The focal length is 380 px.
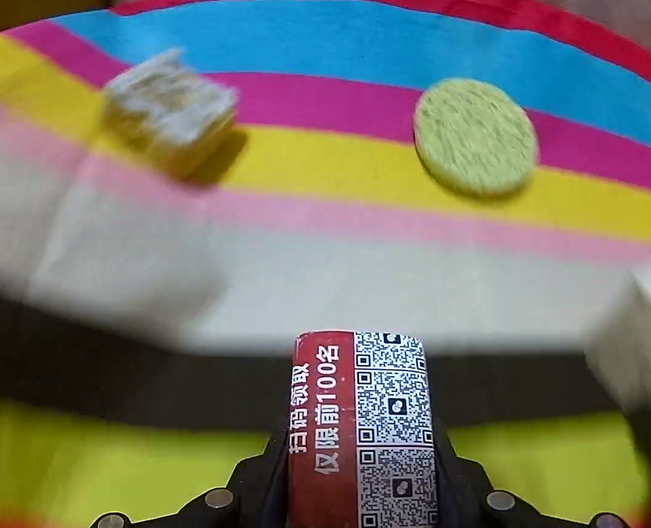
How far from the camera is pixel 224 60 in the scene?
8.62 inches

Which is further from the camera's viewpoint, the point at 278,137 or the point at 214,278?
the point at 278,137

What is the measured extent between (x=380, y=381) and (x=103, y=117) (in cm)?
18.0

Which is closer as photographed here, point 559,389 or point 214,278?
point 559,389

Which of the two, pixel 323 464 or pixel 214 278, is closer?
pixel 323 464

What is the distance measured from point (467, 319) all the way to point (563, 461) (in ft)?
0.251

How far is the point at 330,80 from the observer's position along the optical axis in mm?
221

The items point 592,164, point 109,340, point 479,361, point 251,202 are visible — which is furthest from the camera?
point 592,164

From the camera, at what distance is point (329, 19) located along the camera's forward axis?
21.7 cm

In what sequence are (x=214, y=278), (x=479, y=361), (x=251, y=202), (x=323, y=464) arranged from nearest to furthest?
(x=323, y=464) < (x=479, y=361) < (x=214, y=278) < (x=251, y=202)

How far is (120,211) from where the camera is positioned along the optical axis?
5.65 inches

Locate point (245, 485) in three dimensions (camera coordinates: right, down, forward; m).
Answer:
(-0.021, 0.052, 0.078)

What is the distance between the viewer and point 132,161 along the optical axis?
0.161 m

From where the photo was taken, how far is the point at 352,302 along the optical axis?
0.166 m

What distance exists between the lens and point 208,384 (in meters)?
0.136

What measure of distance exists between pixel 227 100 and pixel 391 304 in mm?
130

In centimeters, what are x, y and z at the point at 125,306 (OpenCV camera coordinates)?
(-7.7, 1.4, 13.0)

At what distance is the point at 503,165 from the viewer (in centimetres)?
20.3

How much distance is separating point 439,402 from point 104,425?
5.03 inches

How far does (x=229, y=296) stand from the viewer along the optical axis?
163 millimetres

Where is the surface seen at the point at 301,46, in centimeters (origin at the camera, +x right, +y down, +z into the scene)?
(-1.9, -14.5, 22.0)

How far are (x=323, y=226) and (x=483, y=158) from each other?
0.345 feet

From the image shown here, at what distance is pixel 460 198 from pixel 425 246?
1.74 inches
